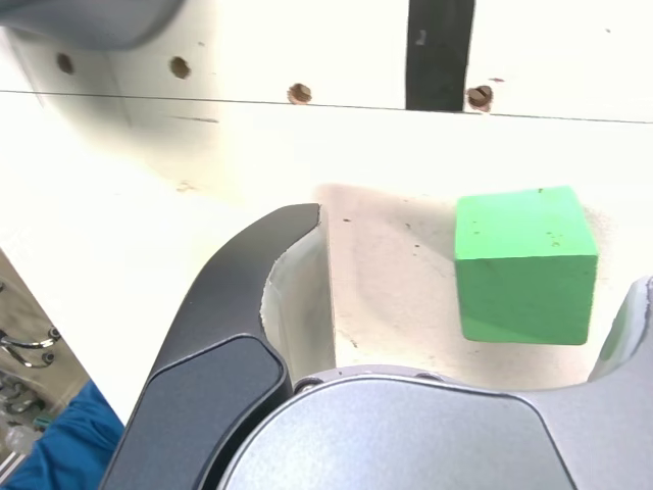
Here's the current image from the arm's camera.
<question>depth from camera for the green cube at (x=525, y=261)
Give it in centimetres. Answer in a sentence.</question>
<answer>Measured from the camera, the green cube at (x=525, y=261) is 12.2 cm away.</answer>
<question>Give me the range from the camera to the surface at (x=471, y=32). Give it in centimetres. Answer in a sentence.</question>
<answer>The surface at (x=471, y=32) has a depth from the camera of 12.3 cm.</answer>
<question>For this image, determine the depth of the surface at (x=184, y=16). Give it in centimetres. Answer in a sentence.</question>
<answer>From the viewpoint of this photo, the surface at (x=184, y=16) is 14.6 cm away.</answer>
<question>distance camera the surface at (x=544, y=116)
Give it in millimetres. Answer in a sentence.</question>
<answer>Measured from the camera, the surface at (x=544, y=116) is 131 mm away.</answer>
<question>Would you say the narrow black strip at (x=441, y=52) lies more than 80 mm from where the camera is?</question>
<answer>Yes</answer>
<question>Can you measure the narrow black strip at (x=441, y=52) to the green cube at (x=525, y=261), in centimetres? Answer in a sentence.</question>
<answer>The vector from the narrow black strip at (x=441, y=52) to the green cube at (x=525, y=261) has a length of 7.2 cm.</answer>
